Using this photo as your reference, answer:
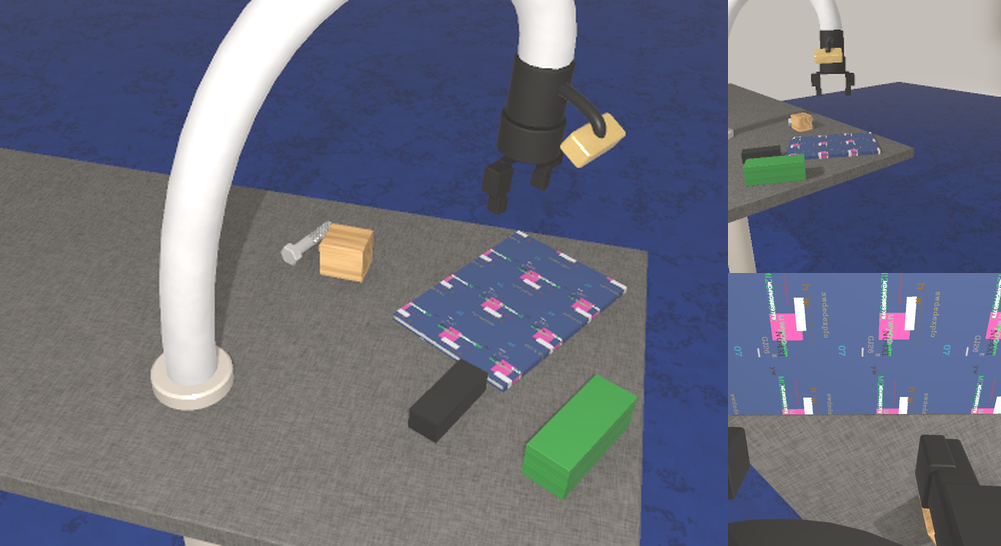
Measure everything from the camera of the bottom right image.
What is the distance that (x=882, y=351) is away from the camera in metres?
0.250

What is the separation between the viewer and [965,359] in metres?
0.255

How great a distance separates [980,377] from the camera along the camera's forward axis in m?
0.264

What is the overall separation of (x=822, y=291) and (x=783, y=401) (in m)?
0.094

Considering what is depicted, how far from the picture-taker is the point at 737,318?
0.771 ft

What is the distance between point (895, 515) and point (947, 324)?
20.8 centimetres

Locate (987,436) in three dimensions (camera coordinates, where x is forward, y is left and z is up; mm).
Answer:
(303, -110, -24)

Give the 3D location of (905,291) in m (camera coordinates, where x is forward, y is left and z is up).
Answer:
(0.229, -0.028, 0.081)

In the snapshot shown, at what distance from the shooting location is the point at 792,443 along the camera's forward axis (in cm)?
30.2

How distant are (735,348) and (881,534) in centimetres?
24.9

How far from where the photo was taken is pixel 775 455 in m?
0.309

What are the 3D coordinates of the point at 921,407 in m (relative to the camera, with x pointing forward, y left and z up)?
(0.275, -0.047, 0.002)

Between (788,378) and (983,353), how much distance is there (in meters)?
0.151

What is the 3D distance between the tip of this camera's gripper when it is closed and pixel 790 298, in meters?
0.144

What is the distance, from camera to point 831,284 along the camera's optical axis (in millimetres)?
225

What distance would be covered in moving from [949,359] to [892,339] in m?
0.047

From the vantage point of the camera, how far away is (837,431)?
11.67 inches

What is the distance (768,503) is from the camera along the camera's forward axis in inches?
57.29

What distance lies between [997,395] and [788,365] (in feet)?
0.550
